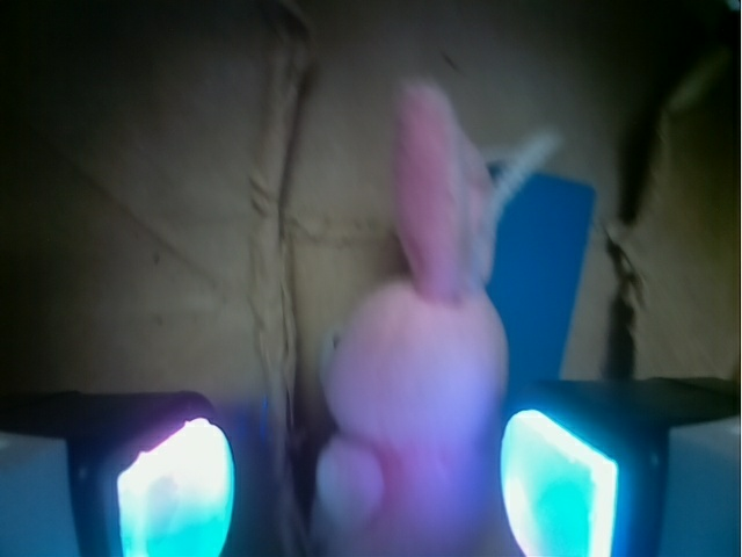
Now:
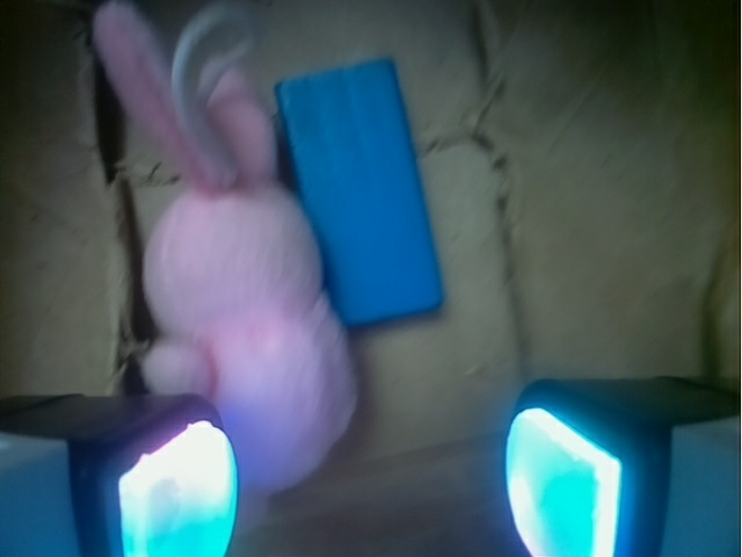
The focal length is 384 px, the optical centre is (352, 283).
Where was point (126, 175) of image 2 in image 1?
[292, 230]
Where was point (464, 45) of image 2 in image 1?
[611, 161]
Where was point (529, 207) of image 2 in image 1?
[635, 315]
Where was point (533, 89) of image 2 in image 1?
[655, 214]
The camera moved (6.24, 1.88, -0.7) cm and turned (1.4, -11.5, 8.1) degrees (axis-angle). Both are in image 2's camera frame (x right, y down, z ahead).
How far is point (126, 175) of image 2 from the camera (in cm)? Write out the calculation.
In image 1: (292, 230)
Lens distortion: small
Without the rotation = (292, 230) rotated by (-1.4, 11.5, -8.1) degrees = (363, 244)
Parallax in x = 363 - 126 = 237 px
Pixels from centre = 363 - 352 = 11 px
Depth = (focal length * move right - pixels from centre * move ahead) / parallax = (384 * 6.24 - 11 * (-0.7)) / 237 = (2396.16 - (-7.7)) / 237 = 2403.86 / 237 = 10.1 cm
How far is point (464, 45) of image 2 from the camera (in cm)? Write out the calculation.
In image 1: (611, 161)
Lens distortion: too large to triangulate
Estimated depth ~ 10.1 cm
